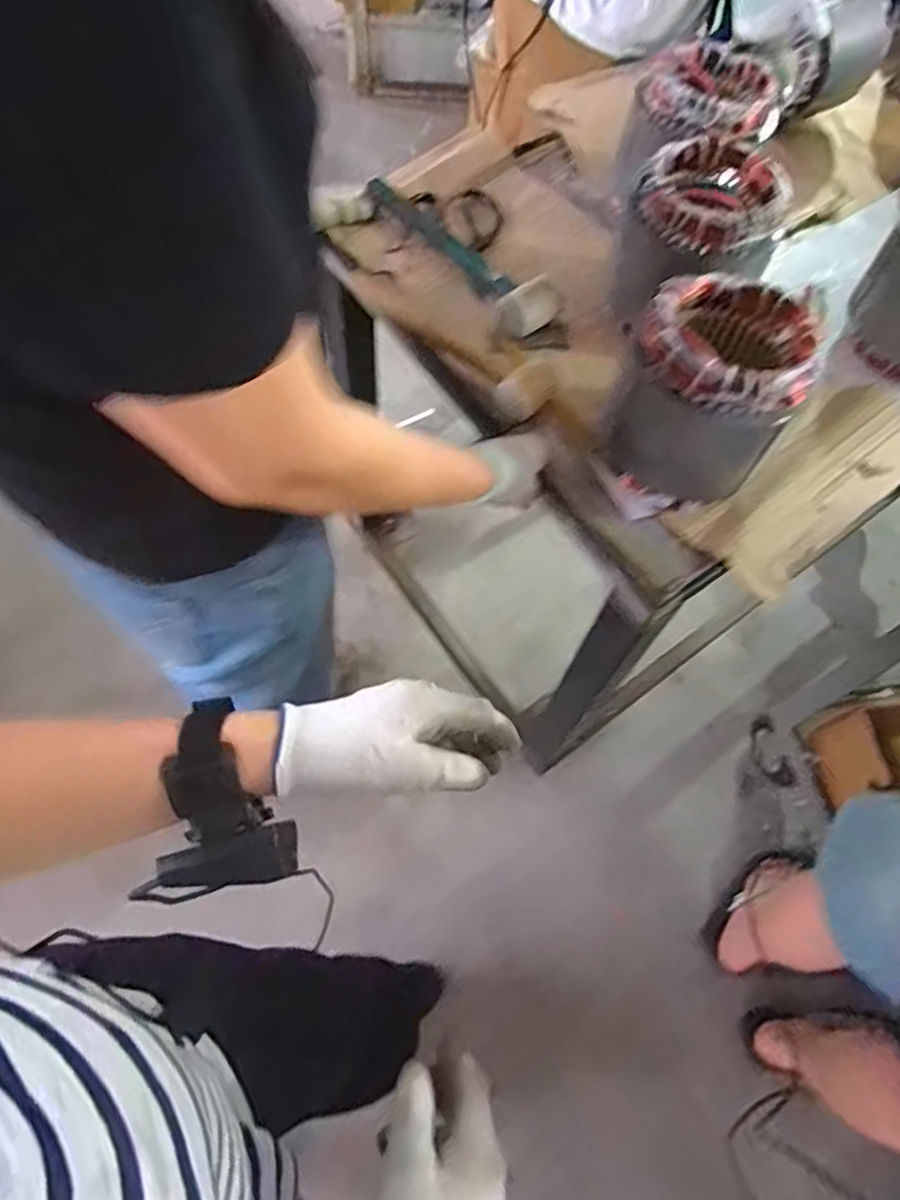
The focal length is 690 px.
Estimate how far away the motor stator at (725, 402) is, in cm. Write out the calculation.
Edge pixels: (711, 272), (711, 503)
Physical size ≈ 20.7 cm
Apparent size = 503 − 272 = 231 px
Distance from the camera = focal length × physical size / apparent size = 690 × 20.7 / 231 = 61.8 cm
